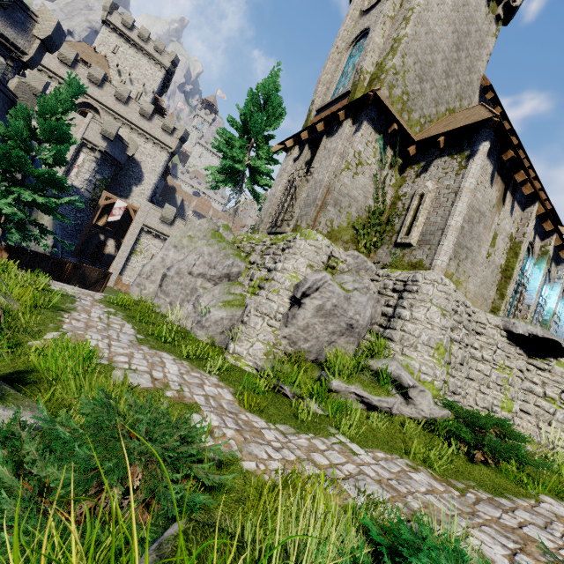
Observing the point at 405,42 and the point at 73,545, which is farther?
the point at 405,42

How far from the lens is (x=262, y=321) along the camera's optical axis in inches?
337

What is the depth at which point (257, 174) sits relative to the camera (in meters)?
20.6

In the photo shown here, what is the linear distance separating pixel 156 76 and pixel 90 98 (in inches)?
749

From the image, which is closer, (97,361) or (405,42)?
(97,361)

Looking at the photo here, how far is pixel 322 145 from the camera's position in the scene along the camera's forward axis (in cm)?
1290

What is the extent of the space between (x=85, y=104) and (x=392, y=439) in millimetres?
46621

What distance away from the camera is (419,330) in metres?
8.25

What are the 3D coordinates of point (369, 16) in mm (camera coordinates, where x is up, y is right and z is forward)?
(13573, 4479, 14406)

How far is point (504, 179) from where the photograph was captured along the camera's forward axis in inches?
448

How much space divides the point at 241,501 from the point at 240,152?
19.2 m

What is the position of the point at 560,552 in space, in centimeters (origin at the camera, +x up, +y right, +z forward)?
(-348, 359, 362)

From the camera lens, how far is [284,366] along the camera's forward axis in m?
7.57

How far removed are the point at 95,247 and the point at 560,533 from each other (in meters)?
44.1

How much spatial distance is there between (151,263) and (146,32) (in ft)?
172

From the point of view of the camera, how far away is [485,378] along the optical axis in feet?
33.5

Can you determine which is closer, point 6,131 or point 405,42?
point 405,42

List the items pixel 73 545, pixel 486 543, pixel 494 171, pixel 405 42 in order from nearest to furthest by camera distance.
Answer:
pixel 73 545, pixel 486 543, pixel 494 171, pixel 405 42

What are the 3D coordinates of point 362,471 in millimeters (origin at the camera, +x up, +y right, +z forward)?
(-2875, 1226, 4289)

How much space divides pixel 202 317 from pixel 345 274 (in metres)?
5.13

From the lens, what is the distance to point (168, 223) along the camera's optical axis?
34.7m

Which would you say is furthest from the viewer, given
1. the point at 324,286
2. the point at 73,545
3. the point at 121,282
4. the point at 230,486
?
the point at 121,282

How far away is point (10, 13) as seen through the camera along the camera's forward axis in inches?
694
